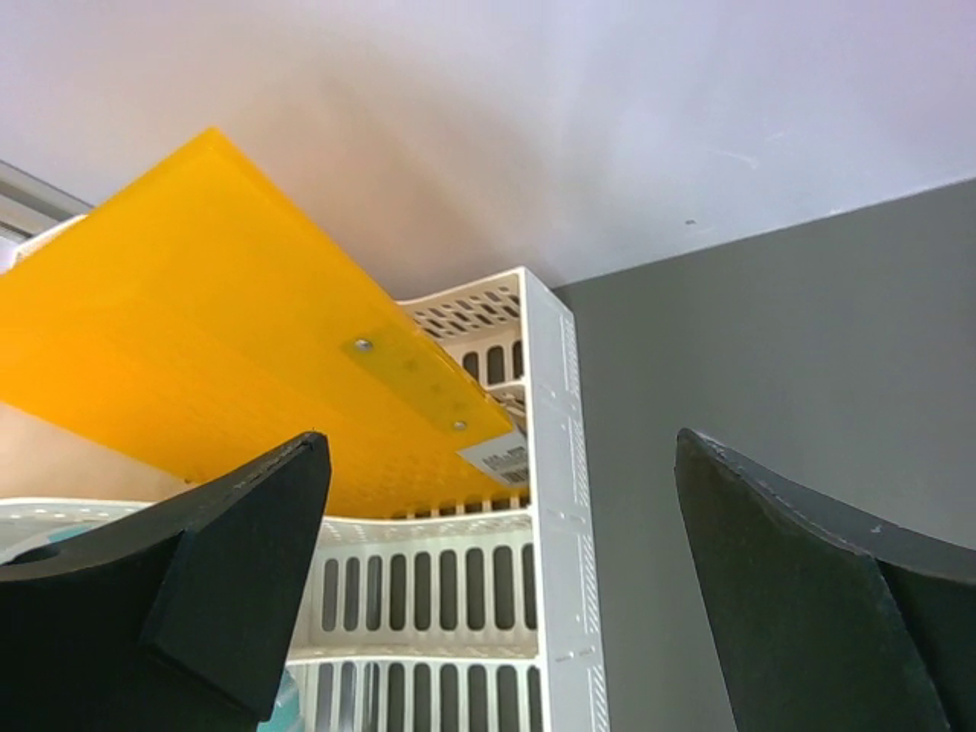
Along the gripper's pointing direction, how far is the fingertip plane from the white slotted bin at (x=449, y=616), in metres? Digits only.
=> 0.062
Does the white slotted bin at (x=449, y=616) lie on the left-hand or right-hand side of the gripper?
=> left
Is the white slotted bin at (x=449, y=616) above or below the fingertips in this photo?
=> below
